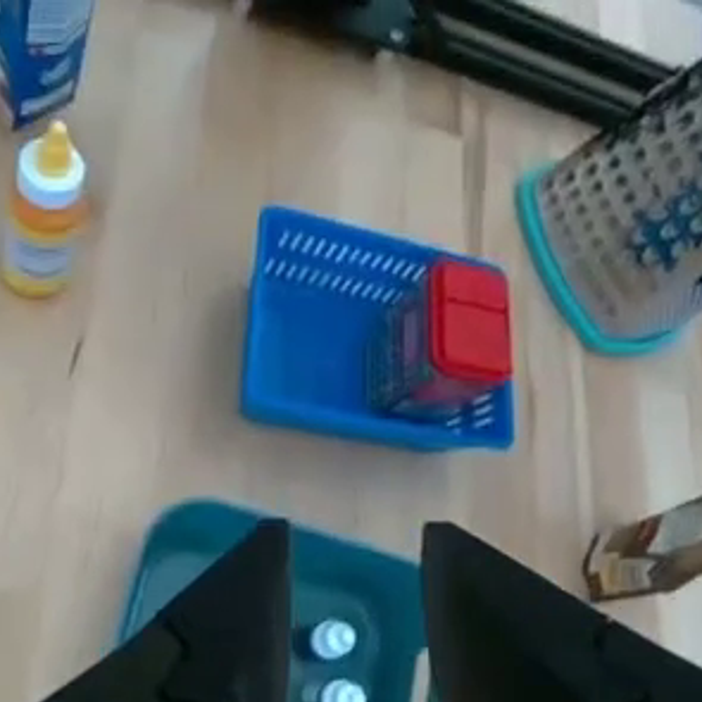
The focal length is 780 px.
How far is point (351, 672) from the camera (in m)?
0.402
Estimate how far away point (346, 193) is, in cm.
50.5
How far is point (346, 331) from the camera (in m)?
0.470
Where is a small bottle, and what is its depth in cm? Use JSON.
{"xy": [48, 205], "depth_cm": 33.3}
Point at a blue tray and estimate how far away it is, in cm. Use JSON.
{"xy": [355, 584], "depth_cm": 40.2}
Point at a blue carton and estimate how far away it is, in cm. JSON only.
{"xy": [13, 39], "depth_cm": 36.1}
